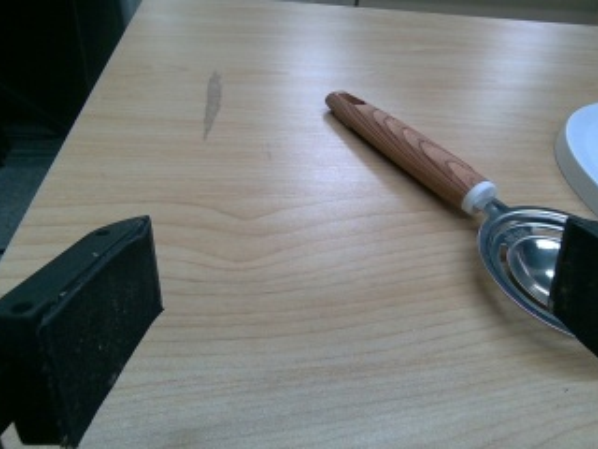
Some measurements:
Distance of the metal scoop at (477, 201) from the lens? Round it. approx. 18 centimeters
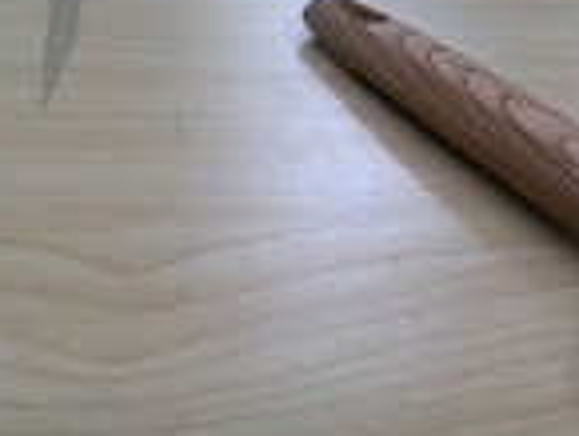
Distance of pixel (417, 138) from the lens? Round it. approx. 23 centimeters
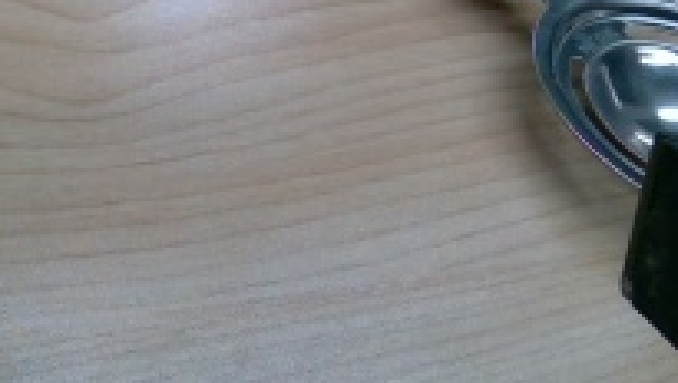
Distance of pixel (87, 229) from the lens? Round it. approx. 12 centimeters
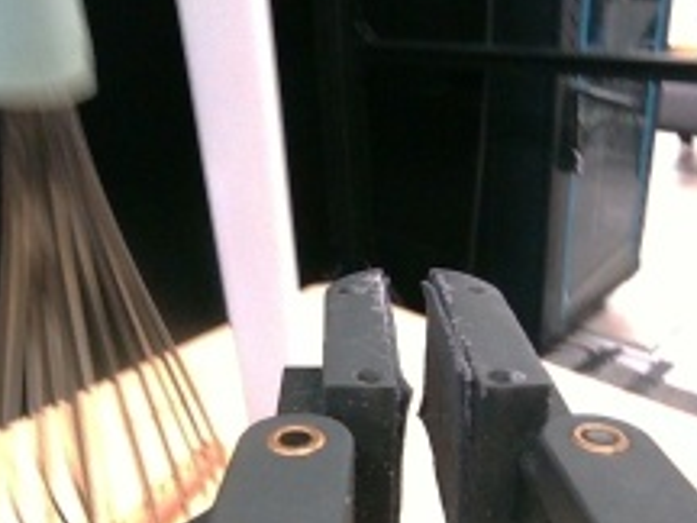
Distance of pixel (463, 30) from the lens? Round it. approx. 137 centimeters
